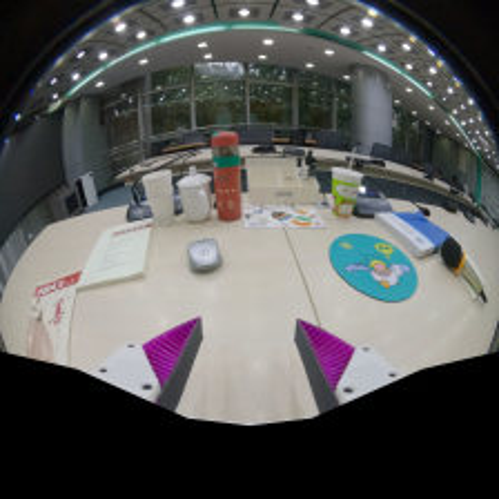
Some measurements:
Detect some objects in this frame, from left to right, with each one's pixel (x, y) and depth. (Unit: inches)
1. white paper notepad: [119, 252]; 14.9 in
2. white lidded mug: [159, 190]; 16.8 in
3. white paper cup: [161, 206]; 17.8 in
4. white lidded mug: [194, 190]; 17.2 in
5. gray computer mouse: [203, 255]; 13.3 in
6. red thermos bottle: [223, 145]; 15.5 in
7. beige storage box: [270, 181]; 23.4 in
8. sticker sheet: [299, 217]; 20.2 in
9. green and white cup: [344, 181]; 16.9 in
10. round teal mouse pad: [373, 266]; 13.2 in

